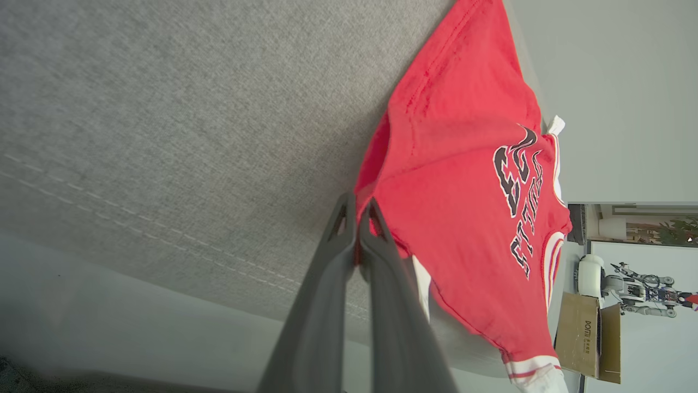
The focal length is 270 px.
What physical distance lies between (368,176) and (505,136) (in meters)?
0.173

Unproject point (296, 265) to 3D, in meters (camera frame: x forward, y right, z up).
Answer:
(0.155, -0.030, -0.044)

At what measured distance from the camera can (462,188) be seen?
217 mm

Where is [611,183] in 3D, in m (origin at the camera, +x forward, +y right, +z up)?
(1.016, 1.046, 0.021)

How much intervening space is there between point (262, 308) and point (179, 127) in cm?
10.5

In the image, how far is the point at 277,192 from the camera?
13.8cm

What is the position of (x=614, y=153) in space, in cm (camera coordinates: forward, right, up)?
(91.0, 95.4, 12.6)

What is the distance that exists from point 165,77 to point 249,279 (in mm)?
103

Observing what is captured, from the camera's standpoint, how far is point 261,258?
143 millimetres

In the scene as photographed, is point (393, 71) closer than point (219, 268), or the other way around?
point (219, 268)

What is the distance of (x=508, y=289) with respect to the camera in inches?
10.08

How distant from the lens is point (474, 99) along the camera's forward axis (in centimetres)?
23.1

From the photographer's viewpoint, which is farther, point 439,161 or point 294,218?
point 439,161

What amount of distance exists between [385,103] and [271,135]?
0.261 feet

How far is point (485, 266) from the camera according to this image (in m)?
0.235

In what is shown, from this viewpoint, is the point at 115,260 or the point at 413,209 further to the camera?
the point at 413,209

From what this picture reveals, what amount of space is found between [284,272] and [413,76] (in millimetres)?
150

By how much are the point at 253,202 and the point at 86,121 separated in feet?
0.232

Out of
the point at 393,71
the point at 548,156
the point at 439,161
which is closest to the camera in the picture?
the point at 393,71

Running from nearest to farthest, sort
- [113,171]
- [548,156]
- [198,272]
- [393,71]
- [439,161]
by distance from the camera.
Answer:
[113,171]
[198,272]
[393,71]
[439,161]
[548,156]

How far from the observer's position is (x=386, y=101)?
171 millimetres

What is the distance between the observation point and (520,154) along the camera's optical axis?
29.8 centimetres

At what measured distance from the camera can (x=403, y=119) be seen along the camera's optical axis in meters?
0.172
